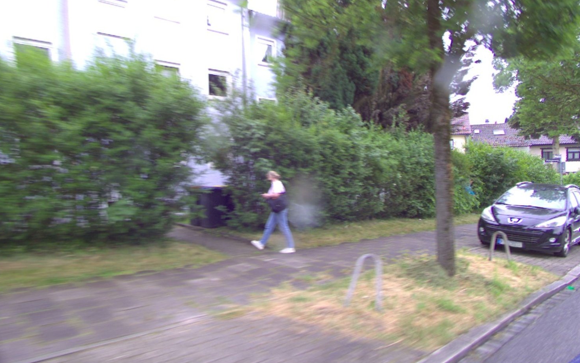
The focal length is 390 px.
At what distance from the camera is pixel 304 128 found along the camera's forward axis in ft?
31.7

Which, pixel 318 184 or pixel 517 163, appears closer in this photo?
pixel 318 184

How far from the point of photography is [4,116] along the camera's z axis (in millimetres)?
5234

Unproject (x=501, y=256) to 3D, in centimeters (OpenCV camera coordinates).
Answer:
(403, 139, 798)

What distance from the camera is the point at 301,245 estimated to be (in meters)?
8.46

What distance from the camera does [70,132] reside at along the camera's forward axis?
550 cm

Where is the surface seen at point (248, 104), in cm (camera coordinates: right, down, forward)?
(-105, -184, 968)

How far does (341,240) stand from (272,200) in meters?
2.52

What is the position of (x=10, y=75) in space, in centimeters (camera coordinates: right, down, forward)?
(-398, -145, 521)

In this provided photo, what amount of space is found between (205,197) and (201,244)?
2.82 metres

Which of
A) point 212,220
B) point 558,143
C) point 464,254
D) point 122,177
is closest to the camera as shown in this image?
point 122,177

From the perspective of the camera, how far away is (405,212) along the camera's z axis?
50.4 feet

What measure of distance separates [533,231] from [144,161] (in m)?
8.21

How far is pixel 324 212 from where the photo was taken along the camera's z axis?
10312 mm

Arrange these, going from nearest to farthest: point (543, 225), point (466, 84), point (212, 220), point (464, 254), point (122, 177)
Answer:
point (122, 177)
point (464, 254)
point (543, 225)
point (212, 220)
point (466, 84)

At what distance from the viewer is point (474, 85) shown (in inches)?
637

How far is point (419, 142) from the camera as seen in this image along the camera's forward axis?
51.3m

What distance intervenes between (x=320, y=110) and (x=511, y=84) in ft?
34.6

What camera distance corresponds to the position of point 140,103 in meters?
6.66

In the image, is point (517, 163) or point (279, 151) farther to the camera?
point (517, 163)

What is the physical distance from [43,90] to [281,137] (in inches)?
187

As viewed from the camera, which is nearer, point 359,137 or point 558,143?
point 359,137

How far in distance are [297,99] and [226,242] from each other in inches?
155
